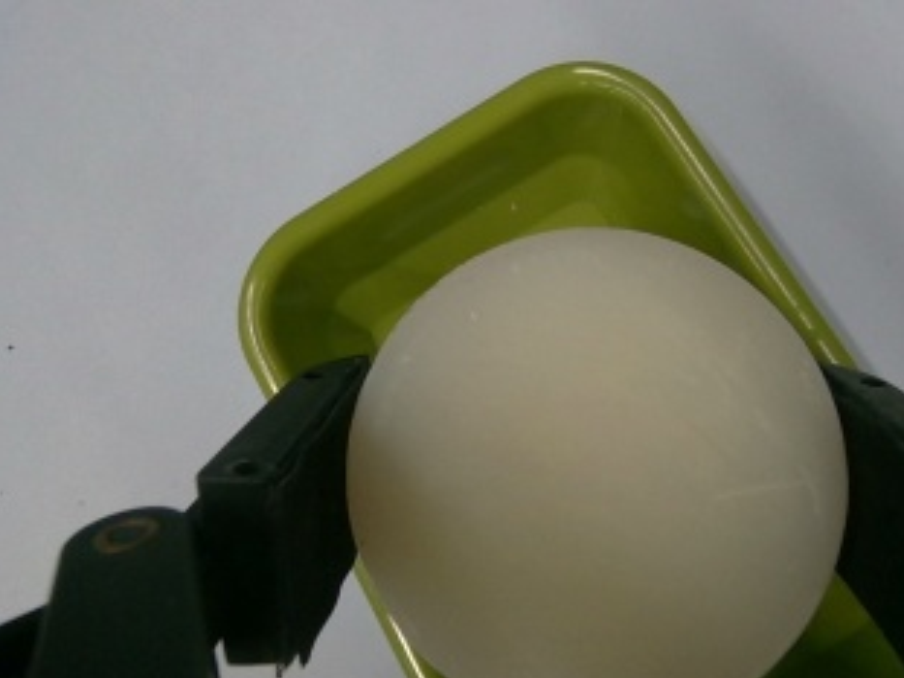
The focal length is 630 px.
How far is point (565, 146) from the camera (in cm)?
13.1
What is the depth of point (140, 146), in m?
0.169
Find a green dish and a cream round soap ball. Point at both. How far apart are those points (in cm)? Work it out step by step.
Green dish: pixel (574, 152), depth ≈ 13.3 cm
Cream round soap ball: pixel (600, 455), depth ≈ 7.4 cm
Difference across the image ≈ 5.4 cm
Depth difference = 13.3 - 7.4 = 5.9 cm
Straight-line distance = sqrt(difference across the image^2 + depth difference^2) = sqrt(5.4^2 + 5.9^2) = 8.0 cm
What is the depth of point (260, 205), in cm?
16.1
